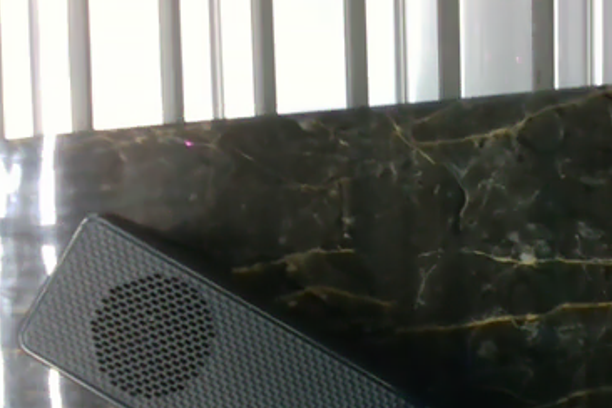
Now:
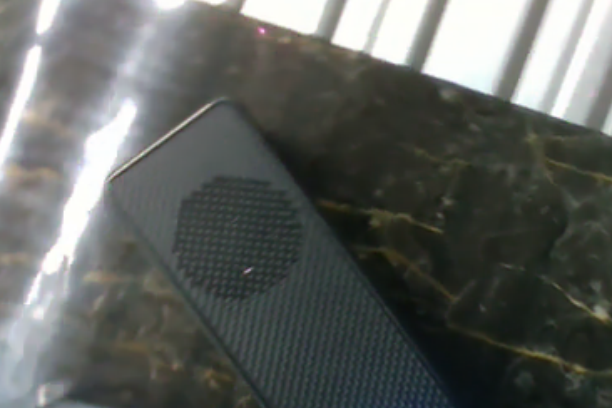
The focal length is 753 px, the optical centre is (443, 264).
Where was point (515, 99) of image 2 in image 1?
[371, 102]
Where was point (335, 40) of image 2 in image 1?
[186, 120]
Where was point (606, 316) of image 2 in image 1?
[533, 260]
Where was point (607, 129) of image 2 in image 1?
[463, 92]
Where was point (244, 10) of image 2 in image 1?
[96, 127]
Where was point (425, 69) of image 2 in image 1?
[278, 110]
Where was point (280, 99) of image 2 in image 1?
[158, 195]
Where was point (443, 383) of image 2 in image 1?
[397, 384]
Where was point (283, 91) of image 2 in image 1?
[158, 186]
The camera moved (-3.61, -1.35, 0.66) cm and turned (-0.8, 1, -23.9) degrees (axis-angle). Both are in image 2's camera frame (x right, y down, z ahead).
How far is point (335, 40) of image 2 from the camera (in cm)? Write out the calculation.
In image 1: (186, 120)
Lens distortion: small
With the camera's turn undone = (186, 120) rotated by (0.8, -1, 23.9) degrees = (254, 13)
Parallax in x = 254 − 335 = -81 px
Pixels from centre = 254 − 443 = -189 px
Depth = (focal length × move right − pixels from centre × move ahead) ÷ parallax = (753 × (-3.61) − (-189) × 0.66) ÷ (-81) = (-2718.33 − (-124.74)) ÷ (-81) = -2593.59 ÷ (-81) = 32.0 cm
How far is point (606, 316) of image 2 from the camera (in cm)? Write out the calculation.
In image 1: (533, 260)
Lens distortion: small
With the camera's turn undone = (533, 260) rotated by (0.8, -1, 23.9) degrees = (516, 284)
Parallax in x = 516 − 606 = -90 px
Pixels from centre = 516 − 443 = 73 px
Depth = (focal length × move right − pixels from centre × move ahead) ÷ parallax = (753 × (-3.61) − 73 × 0.66) ÷ (-90) = (-2718.33 − 48.18) ÷ (-90) = -2766.51 ÷ (-90) = 30.7 cm
